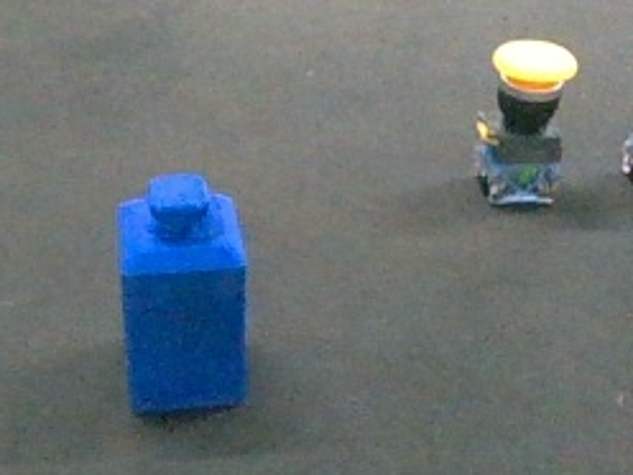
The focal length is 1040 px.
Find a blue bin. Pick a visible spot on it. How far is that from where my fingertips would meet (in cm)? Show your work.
Where the fingertips would meet: pixel (286, 413), depth ≈ 10.0 cm
Blue bin: pixel (179, 231), depth ≈ 37.5 cm
Ahead = object depth - fingertip depth = 37.5 - 10.0 = 27.5 cm
Right of the fingertips ≈ -1.5 cm
Down from the fingertips ≈ -0.4 cm
Distance = √(ahead² + right² + down²) = √(27.5² + (-1.5)² + (-0.4)²) = 27.5 cm
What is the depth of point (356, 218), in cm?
51.7
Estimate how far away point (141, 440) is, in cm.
39.3
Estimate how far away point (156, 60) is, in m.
0.686
